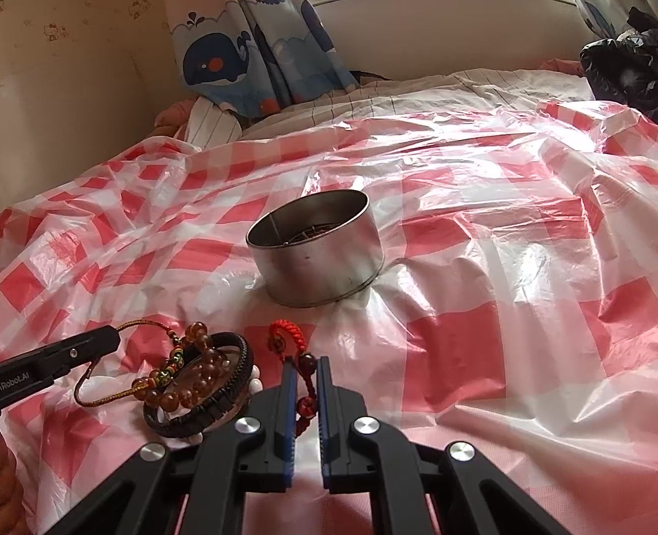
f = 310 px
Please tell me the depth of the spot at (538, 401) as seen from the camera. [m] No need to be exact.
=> I'd estimate 0.10 meters.
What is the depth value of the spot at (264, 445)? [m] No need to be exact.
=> Approximately 0.07 meters.
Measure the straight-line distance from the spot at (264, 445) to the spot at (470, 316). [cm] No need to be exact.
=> Estimated: 13 centimeters.
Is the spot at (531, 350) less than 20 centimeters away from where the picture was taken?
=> yes
